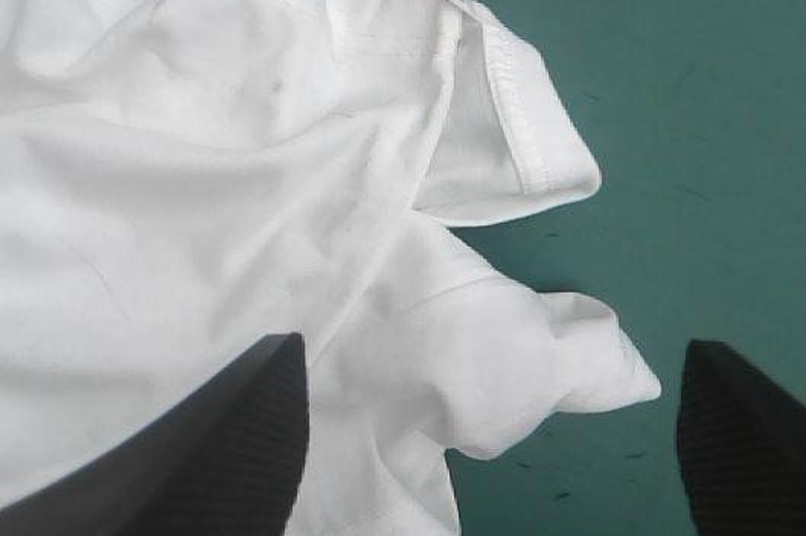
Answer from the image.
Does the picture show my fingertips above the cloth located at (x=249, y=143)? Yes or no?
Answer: No
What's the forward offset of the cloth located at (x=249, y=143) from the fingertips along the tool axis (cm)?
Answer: ~13.1 cm
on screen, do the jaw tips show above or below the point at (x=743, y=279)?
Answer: Below
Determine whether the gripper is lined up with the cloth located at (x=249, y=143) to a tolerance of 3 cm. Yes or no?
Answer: No
